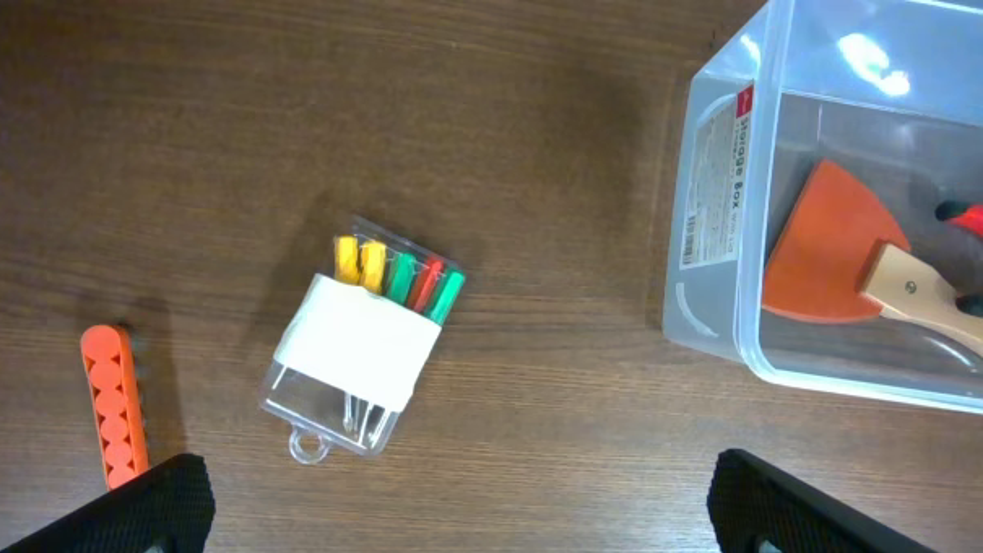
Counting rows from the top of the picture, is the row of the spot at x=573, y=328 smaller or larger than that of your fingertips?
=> smaller
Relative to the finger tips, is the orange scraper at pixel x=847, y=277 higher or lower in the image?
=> higher
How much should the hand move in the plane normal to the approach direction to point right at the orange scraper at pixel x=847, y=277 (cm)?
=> right 23cm, down 6cm
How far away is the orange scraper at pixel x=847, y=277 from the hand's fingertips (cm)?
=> 32cm
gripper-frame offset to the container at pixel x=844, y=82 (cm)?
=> right 22cm, up 5cm, forward 25cm
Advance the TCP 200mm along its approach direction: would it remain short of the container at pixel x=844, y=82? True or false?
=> true
